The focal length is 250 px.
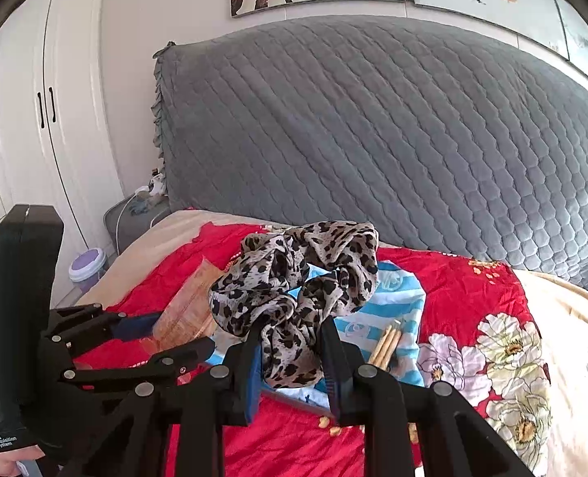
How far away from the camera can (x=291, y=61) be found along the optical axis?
1.686 ft

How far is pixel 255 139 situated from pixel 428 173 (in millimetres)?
441

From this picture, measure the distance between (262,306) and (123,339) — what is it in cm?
12.9

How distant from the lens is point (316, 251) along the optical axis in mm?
119

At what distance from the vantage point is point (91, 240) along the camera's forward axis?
3.827ft

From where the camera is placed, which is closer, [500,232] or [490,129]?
[490,129]

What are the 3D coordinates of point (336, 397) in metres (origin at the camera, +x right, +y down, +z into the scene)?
(0.013, 0.048, 0.064)

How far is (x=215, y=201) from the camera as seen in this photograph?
750mm

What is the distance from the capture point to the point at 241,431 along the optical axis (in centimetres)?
23.9

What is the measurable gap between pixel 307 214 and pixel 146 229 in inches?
24.36

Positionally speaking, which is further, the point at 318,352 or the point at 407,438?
the point at 318,352

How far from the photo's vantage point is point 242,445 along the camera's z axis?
8.75 inches

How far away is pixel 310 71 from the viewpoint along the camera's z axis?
510mm

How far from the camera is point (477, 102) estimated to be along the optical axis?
0.387m

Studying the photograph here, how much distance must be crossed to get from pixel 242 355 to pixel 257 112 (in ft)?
2.102

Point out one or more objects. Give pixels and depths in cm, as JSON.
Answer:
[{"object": "bunched leopard-print cloth", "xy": [297, 284], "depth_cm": 11.3}, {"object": "packet", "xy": [187, 308], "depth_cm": 16.7}, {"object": "grey quilted headboard", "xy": [379, 137], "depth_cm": 51.9}, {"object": "lilac-lidded tub", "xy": [87, 266], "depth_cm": 87.4}]

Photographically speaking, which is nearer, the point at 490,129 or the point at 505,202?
the point at 490,129

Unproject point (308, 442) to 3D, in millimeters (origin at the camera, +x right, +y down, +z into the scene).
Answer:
(17, 240, 223)
